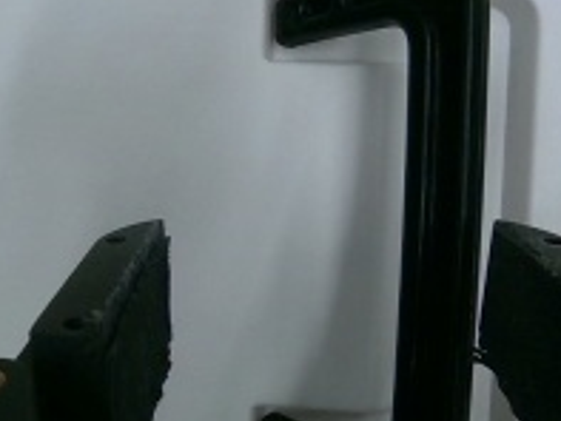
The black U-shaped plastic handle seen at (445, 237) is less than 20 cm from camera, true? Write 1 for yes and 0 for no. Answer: 1
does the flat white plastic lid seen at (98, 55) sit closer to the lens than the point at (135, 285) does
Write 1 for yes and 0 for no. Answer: 0
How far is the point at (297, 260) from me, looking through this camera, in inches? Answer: The point at (297, 260) sits about 6 in away.
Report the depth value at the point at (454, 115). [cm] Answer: That's 11 cm.
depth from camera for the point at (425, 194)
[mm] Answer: It's 112 mm away.
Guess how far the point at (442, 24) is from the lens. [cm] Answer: Close to 11 cm.
